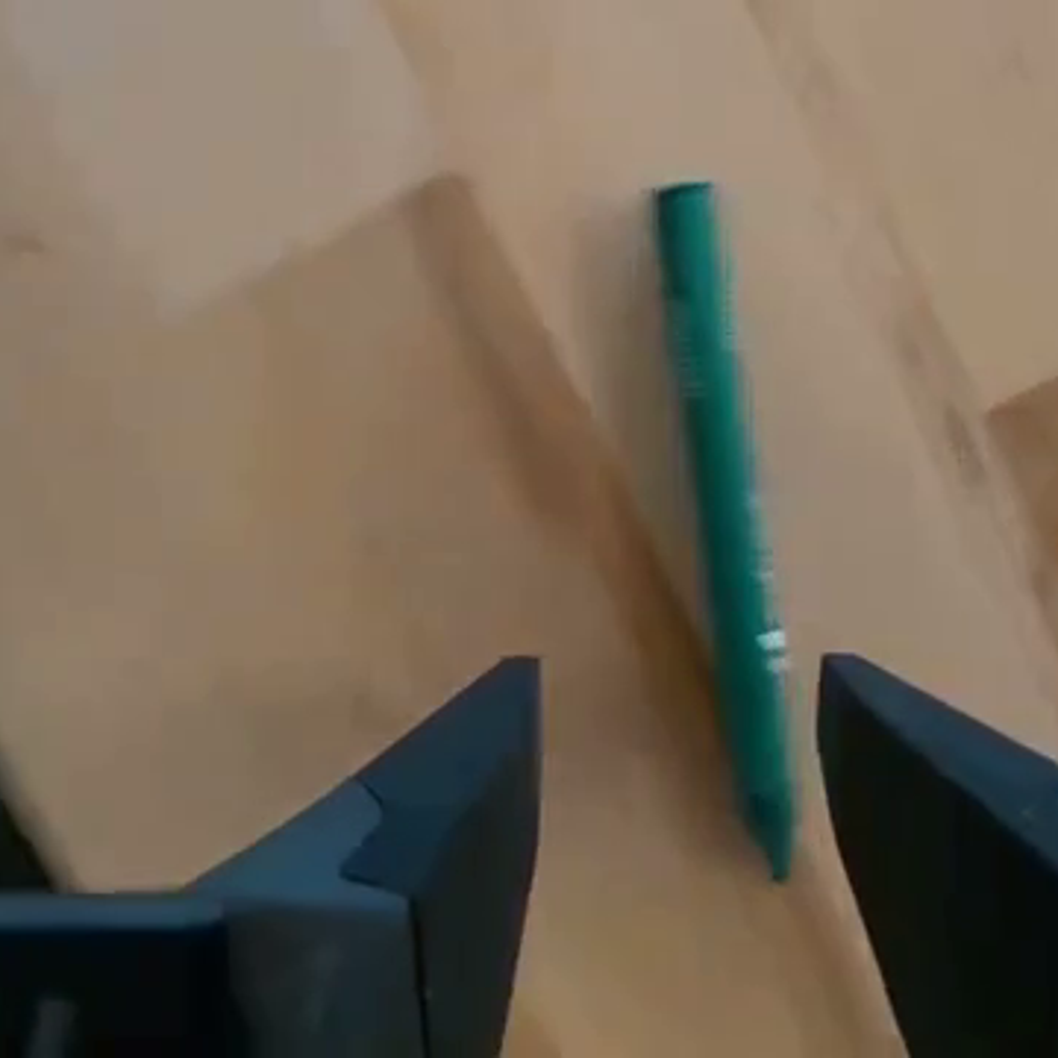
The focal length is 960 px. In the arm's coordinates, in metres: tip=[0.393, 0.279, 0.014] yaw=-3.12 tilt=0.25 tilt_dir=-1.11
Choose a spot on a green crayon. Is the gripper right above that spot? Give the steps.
Green crayon: at (718, 515)
Where the gripper would land: (696, 661)
Offset right in the picture ≈ 0.002 m
Offset up in the picture ≈ 0.019 m
Picture right, in the arm's axes = (cos(yaw), sin(yaw)) = (cos(-3.12), sin(-3.12)) = (-1.000, -0.022)
Picture up, in the arm's axes = (-sin(yaw), cos(yaw)) = (0.022, -1.000)
Move = offset right × picture right + offset up × picture up = 0.002 × (-1.000, -0.022) + 0.019 × (0.022, -1.000) = (-0.002, -0.019) m
Goal = tip + move = (0.393, 0.279) + (-0.002, -0.019) = (0.391, 0.260) m
Distance to move = √((-0.002)² + (-0.019)²) = 0.019 m
Lined up (within 0.02 m)? 0.019 < 0.02, so yes
